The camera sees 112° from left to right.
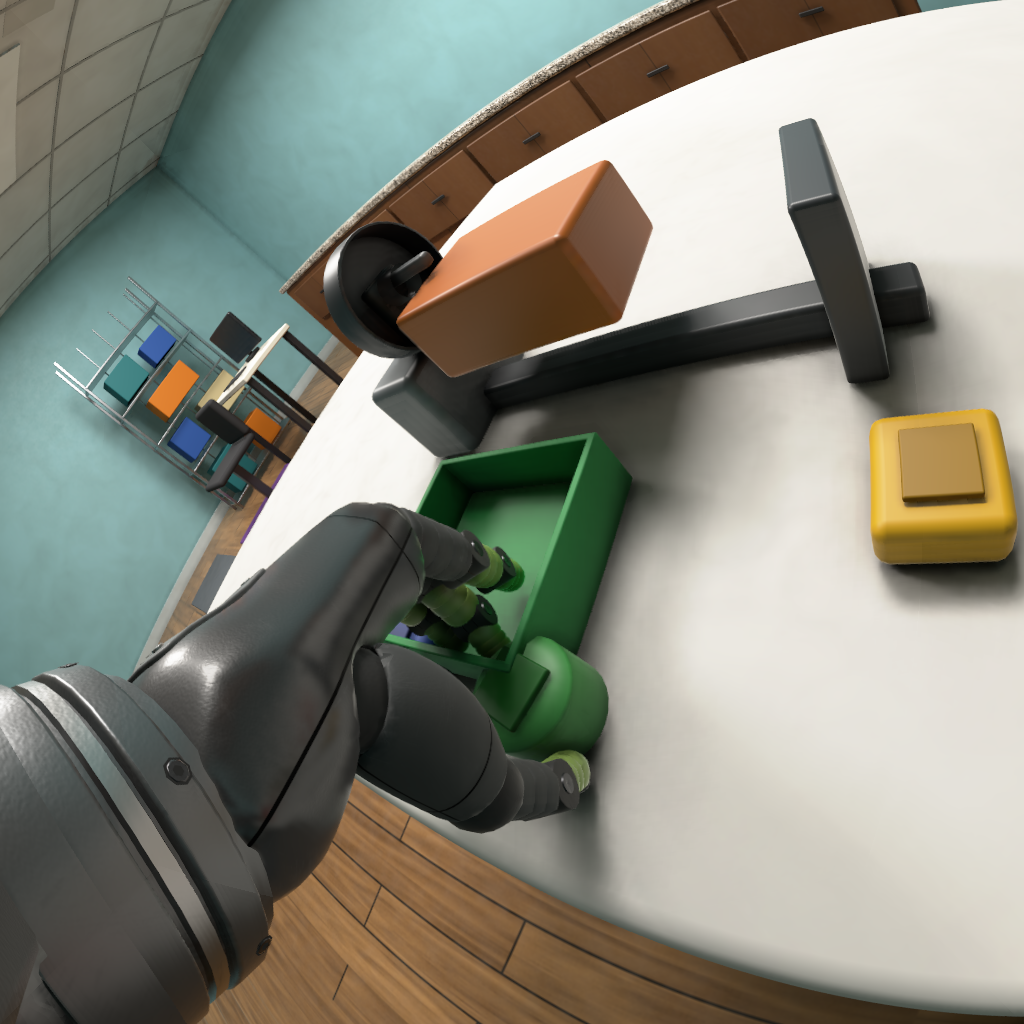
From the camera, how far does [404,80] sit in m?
2.623

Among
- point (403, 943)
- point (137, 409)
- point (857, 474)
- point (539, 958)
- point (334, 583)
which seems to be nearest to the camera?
point (334, 583)

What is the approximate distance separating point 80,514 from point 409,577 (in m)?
4.957

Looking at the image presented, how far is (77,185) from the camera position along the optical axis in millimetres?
2548

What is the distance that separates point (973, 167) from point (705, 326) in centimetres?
23.4

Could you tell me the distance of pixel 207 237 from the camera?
13.860 ft

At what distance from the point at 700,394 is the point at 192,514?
500.3 cm

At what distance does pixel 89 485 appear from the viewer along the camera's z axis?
11.485 ft

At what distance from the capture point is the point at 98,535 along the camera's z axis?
354.9 cm

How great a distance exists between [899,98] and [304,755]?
0.582 m

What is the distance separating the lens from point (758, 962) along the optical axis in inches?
3.84

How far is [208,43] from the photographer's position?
95.30 inches

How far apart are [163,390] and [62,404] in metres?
1.103

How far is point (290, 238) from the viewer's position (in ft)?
14.132

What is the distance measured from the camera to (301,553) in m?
0.109

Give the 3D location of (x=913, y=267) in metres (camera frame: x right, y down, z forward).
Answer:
(0.180, -0.110, 0.168)

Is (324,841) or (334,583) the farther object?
(334,583)

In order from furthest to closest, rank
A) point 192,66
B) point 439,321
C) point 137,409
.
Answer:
point 137,409 > point 192,66 > point 439,321

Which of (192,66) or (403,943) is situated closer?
(403,943)

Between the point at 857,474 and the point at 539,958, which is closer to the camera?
the point at 857,474

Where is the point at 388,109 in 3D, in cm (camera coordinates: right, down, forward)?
(-87.2, -284.4, 286.1)

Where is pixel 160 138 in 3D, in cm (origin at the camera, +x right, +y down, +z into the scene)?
(-332.2, -352.9, 324.7)

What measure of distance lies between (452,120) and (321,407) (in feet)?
8.039
